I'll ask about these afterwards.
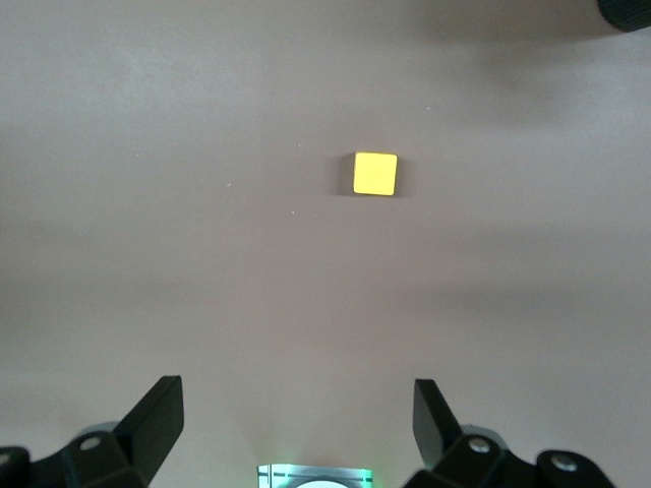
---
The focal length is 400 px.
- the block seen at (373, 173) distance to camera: 48.8cm
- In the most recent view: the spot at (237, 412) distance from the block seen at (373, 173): 44.7cm
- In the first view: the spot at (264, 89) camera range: 51.0cm
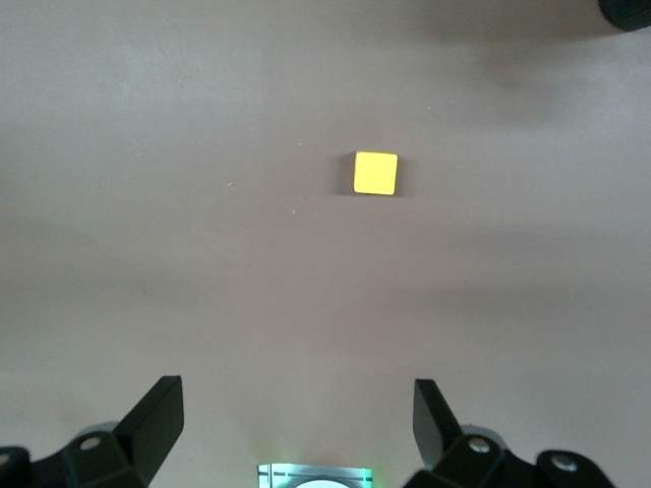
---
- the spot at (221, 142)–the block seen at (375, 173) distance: 21.4cm
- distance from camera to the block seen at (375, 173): 48.8cm
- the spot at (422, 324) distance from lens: 59.0cm
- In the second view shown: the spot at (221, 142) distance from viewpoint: 53.1cm
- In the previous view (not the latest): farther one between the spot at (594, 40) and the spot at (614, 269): the spot at (614, 269)
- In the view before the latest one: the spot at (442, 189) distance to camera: 53.6cm
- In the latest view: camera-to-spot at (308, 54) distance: 49.7cm
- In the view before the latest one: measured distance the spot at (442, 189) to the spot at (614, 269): 27.4cm
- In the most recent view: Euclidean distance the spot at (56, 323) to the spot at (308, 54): 55.7cm
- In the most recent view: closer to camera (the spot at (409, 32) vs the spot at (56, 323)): the spot at (409, 32)
